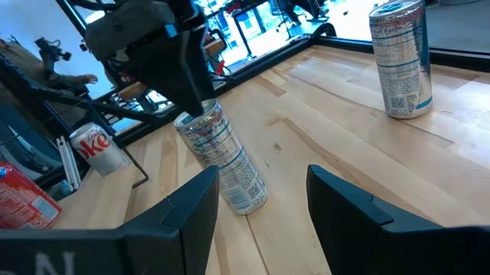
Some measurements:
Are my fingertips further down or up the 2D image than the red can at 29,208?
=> The fingertips are further up in the 2D image.
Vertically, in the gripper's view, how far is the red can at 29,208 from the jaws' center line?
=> 17.0 cm down relative to the gripper axis.
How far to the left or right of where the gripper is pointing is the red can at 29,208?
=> About 32.9 cm left, I think.
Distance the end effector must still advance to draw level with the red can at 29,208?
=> Close to 20.6 cm.
